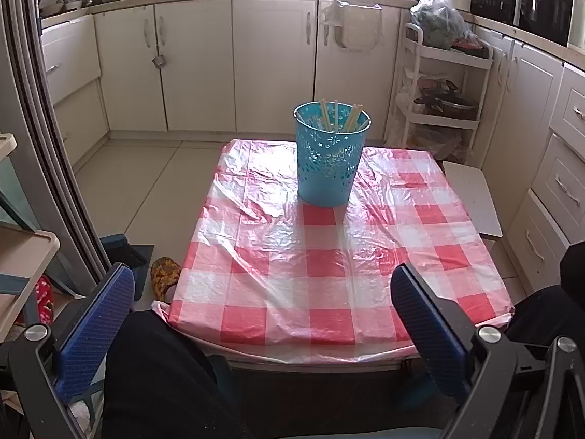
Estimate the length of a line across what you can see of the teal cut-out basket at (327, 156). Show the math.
Real span ≈ 10.5 cm
Edges: (297, 150), (358, 162)
Span in the image = √((358 − 297)² + (162 − 150)²) = 62 px
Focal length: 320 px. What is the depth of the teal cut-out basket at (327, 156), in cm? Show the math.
Distance from the camera = focal length × real span ÷ span in the image = 320 × 10.5 ÷ 62 = 54.2 cm
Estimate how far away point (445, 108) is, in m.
1.130
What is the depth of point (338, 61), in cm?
133.6
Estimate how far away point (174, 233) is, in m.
1.126
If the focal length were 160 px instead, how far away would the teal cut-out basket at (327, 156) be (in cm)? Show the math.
Distance from the camera = focal length × real span ÷ span in the image = 160 × 10.5 ÷ 62 = 27.1 cm
